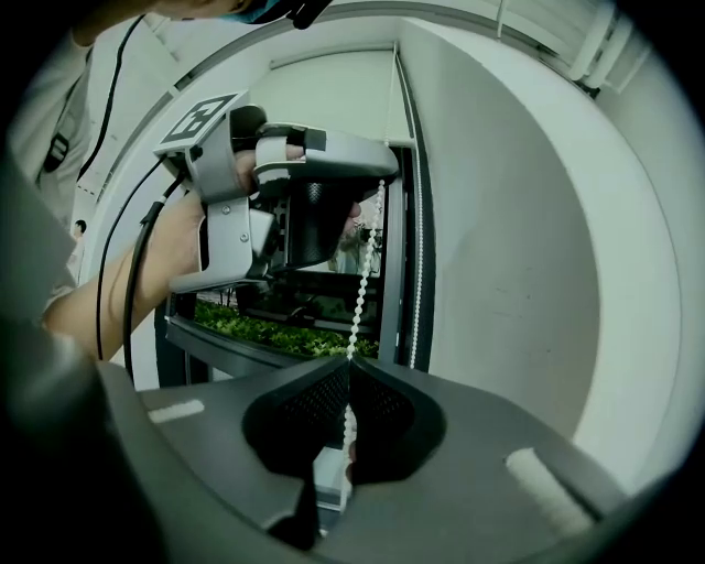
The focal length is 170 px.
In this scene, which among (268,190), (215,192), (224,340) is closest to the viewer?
(215,192)

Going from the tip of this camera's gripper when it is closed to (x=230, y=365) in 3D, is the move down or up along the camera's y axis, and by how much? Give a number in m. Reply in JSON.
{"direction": "down", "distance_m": 0.151}

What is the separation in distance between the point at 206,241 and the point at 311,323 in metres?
0.618

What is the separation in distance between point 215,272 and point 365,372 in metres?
0.108

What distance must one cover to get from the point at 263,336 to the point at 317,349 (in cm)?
30.0

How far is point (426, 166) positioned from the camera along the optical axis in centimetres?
28.9

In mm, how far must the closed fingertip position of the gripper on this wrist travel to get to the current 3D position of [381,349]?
189

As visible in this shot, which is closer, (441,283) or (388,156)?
(388,156)

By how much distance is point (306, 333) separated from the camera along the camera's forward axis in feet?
2.463

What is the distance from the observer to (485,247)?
0.125 meters

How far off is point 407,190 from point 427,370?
0.353 m

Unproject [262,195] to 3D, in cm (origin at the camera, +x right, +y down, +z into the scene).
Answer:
(-7.0, -6.4, 11.1)

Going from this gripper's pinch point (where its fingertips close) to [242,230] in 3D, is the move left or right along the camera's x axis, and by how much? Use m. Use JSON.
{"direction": "left", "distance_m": 0.060}

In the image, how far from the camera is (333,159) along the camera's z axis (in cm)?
9.5

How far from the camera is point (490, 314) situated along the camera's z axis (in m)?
0.111

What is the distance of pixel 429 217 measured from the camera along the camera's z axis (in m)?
0.268

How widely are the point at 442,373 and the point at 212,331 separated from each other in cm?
49.8

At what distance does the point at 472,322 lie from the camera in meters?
0.138

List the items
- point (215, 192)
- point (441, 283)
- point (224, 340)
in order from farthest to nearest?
1. point (224, 340)
2. point (441, 283)
3. point (215, 192)

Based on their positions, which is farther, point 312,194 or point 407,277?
point 407,277

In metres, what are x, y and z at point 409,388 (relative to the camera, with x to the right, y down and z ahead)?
(0.023, 0.046, 0.061)

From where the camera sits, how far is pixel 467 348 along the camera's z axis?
13.8cm

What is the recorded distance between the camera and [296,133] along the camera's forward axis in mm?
88

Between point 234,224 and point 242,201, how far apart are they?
0.015 metres

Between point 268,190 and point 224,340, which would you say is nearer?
point 268,190

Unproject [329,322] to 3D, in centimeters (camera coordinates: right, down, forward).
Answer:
(-9.8, 17.4, 65.4)

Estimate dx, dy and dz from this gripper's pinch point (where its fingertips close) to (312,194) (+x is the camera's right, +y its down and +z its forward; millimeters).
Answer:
(-27, -121, 17)
